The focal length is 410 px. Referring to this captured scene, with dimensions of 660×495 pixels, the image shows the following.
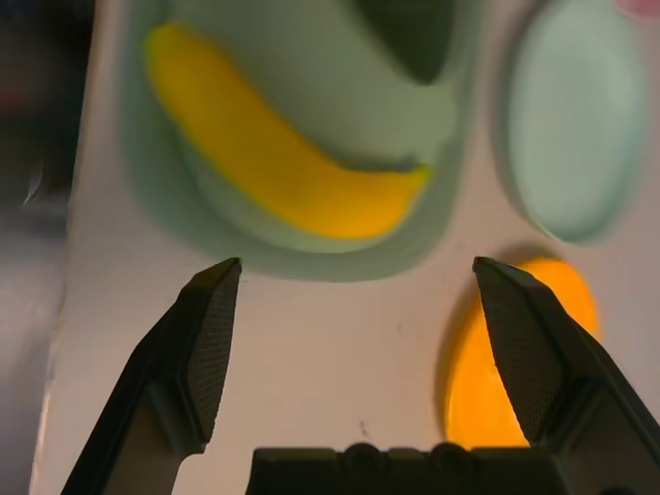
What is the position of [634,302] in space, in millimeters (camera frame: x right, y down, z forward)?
(289, 52, 375)

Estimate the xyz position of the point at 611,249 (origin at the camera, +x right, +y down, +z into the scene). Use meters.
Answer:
(0.246, 0.002, 0.346)

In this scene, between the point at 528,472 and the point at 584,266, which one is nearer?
the point at 528,472

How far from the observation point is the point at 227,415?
0.225 m

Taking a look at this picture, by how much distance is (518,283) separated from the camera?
0.101 meters

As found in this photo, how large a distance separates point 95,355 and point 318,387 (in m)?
0.123

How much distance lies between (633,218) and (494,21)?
22.3 centimetres

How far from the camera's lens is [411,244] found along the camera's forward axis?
0.260m

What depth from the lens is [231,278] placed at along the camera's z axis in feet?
0.383

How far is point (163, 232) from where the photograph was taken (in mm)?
196

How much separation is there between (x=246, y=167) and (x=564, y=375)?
17.0 cm

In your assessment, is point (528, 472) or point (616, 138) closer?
point (528, 472)

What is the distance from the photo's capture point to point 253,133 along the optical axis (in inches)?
8.10

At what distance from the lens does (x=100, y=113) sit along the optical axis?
20.0 cm

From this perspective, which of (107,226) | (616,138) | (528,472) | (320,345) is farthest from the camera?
(616,138)

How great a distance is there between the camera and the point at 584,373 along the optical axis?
2.94 inches

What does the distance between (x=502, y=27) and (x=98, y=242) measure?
0.898ft

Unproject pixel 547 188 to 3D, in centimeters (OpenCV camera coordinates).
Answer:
(16.8, -4.4, 30.5)

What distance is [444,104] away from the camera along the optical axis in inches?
9.99

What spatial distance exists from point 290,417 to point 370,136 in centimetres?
17.2

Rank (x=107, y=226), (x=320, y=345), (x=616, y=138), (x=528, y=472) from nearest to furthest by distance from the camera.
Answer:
1. (x=528, y=472)
2. (x=107, y=226)
3. (x=320, y=345)
4. (x=616, y=138)

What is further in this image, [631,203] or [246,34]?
[631,203]

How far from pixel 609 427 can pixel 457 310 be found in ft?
0.721
